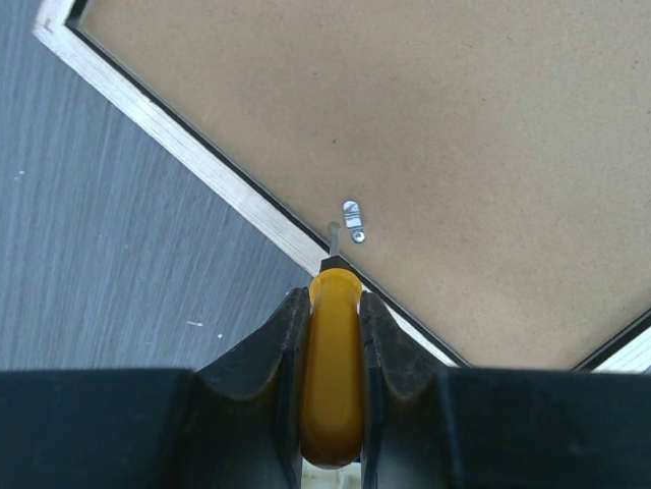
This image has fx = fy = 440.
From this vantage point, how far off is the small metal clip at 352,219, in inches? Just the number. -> 8.7
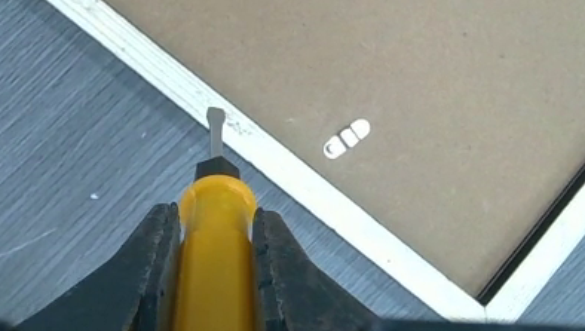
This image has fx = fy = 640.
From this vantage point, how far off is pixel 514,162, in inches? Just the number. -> 12.1
